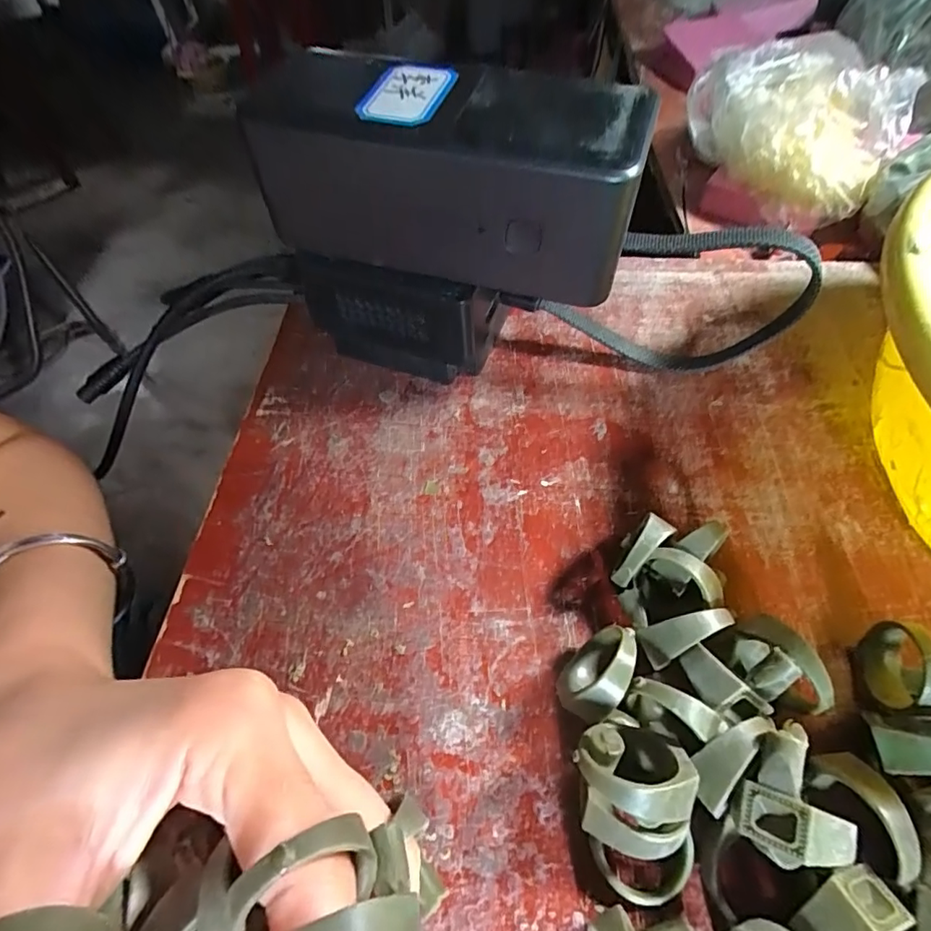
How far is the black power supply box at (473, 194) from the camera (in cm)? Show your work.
Opposite edges: (237, 111), (642, 178)
Actual size ~ 13.9 cm
Apparent size = sqrt((642 - 237)**2 + (178 - 111)**2) = 411 px
Focal length ~ 510 px
Distance = focal length * actual size / apparent size = 510 * 13.9 / 411 = 17.2 cm
